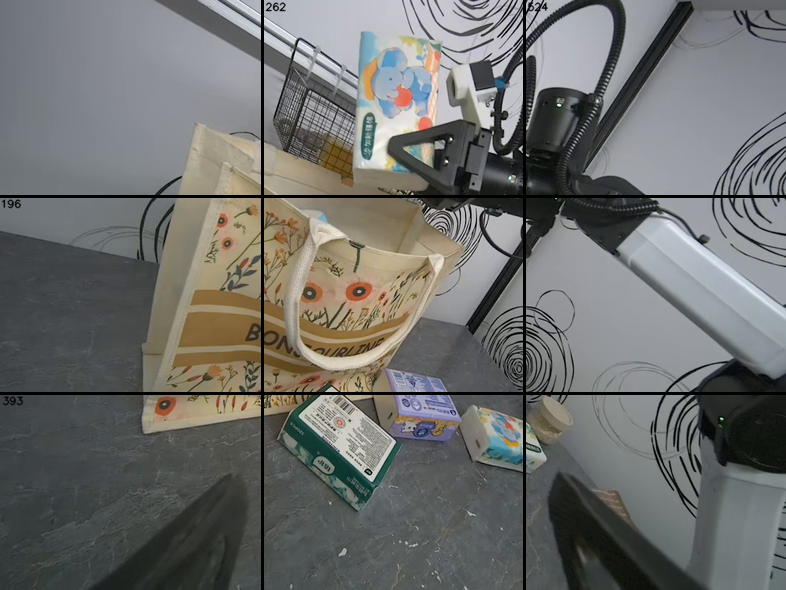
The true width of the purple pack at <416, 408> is 11.0 cm.
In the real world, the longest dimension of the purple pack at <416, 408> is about 15.5 cm.
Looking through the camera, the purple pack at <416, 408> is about 54.7 cm away.
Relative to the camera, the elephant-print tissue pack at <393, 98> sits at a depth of 34.6 cm.
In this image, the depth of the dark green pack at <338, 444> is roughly 41.8 cm.
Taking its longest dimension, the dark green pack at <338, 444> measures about 13.8 cm.
